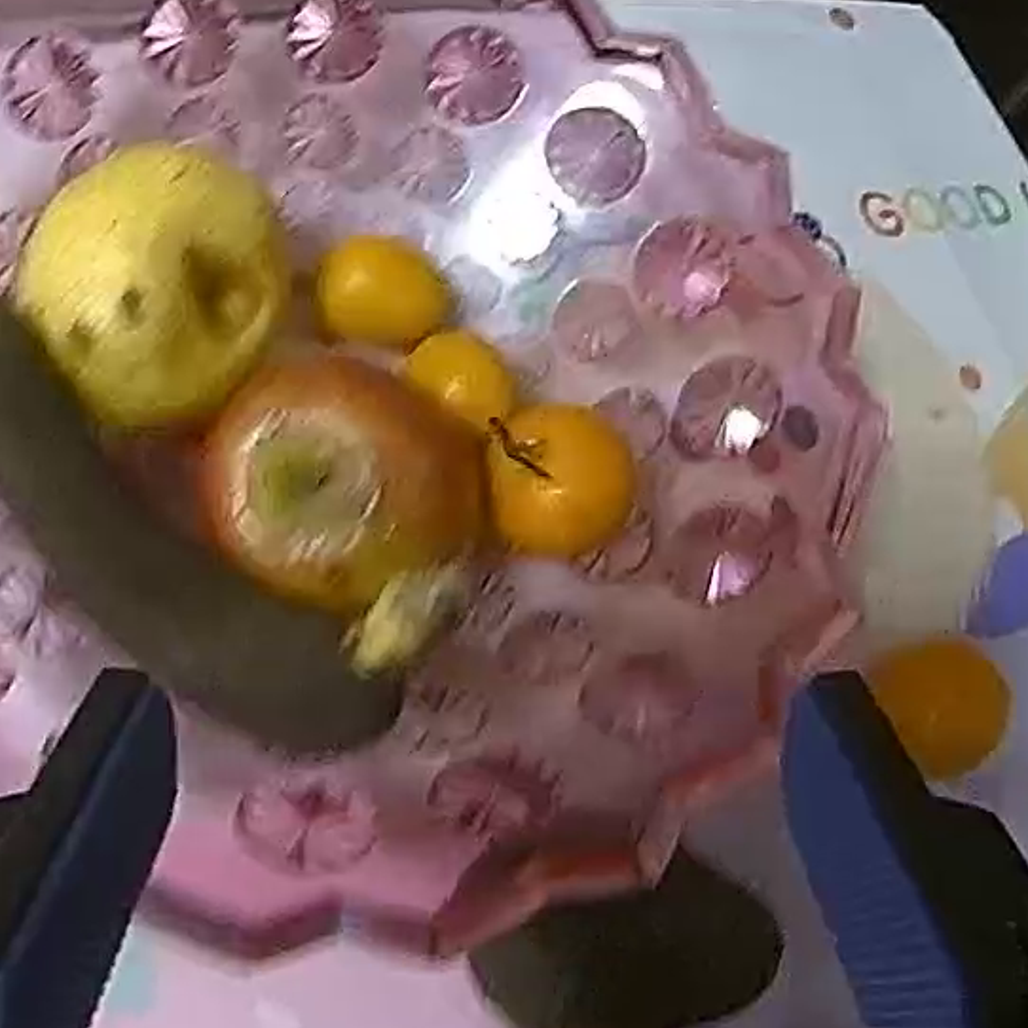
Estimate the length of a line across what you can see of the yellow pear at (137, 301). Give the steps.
Physical span ≈ 6.5 cm
Edges: (55, 366), (269, 199)
Apparent span = √((269 − 55)² + (366 − 199)²) = 271 px
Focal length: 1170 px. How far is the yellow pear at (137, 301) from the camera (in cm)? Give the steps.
Distance from the camera = focal length × physical span / apparent span = 1170 × 6.5 / 271 = 28.1 cm
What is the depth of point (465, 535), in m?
0.27
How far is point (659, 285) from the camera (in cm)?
32.7
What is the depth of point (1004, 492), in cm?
37.8
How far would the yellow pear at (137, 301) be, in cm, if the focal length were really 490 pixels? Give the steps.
Distance from the camera = focal length × physical span / apparent span = 490 × 6.5 / 271 = 11.8 cm
